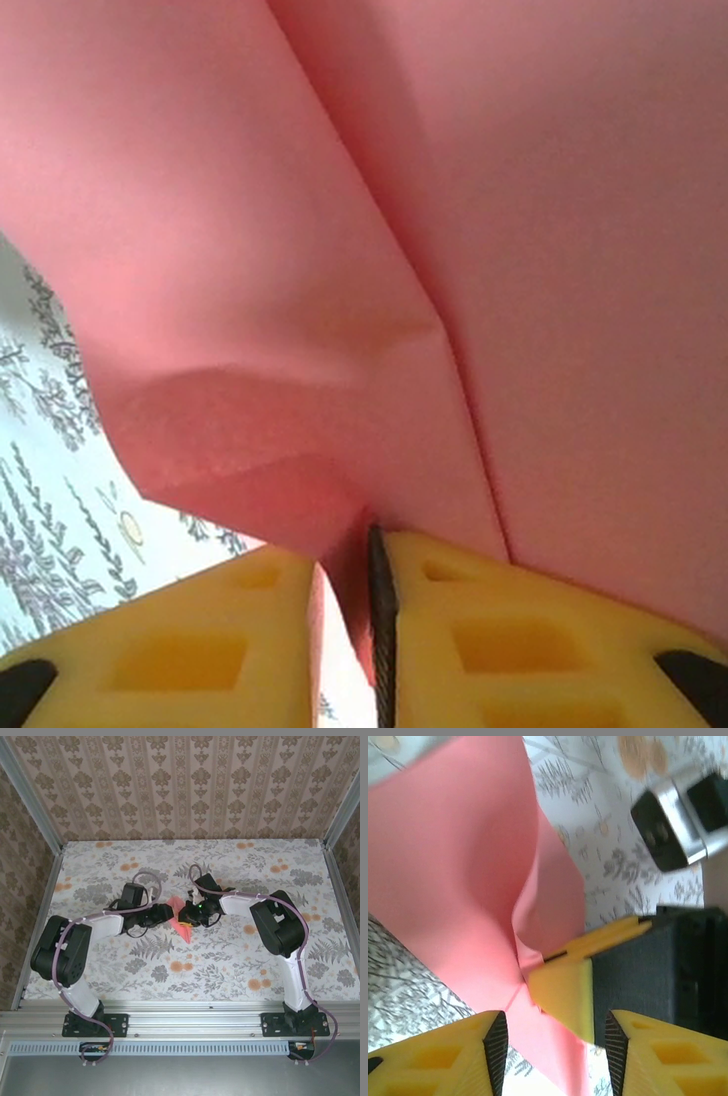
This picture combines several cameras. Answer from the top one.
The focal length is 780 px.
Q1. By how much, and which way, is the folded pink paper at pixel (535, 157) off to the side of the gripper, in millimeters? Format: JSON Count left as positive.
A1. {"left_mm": -15}

